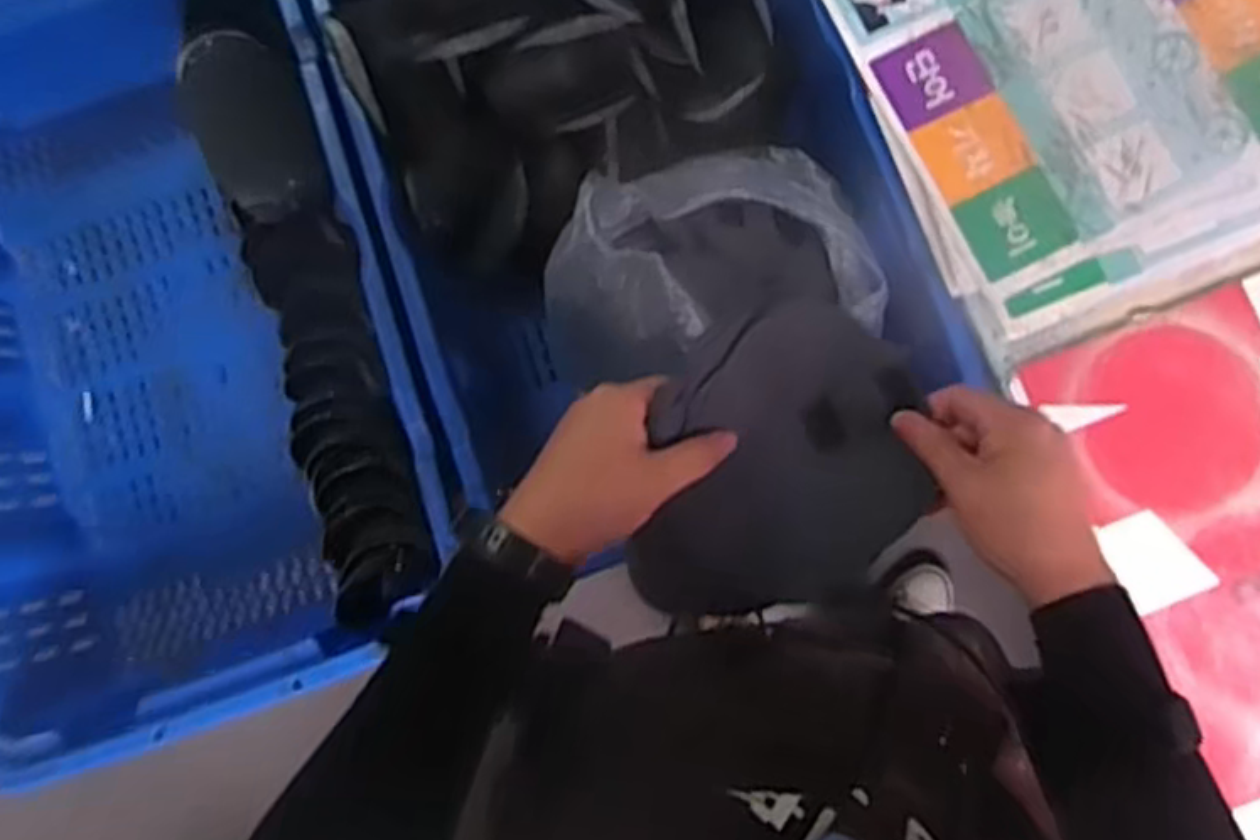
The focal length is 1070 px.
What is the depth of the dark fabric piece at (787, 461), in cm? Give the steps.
Edges: (784, 303), (781, 604)
Physical size ≈ 17.5 cm
Size in pixels = √((784 − 781)² + (604 − 303)²) = 301 px
Distance from the camera = focal length × physical size ÷ size in pixels = 1070 × 17.5 ÷ 301 = 62.2 cm
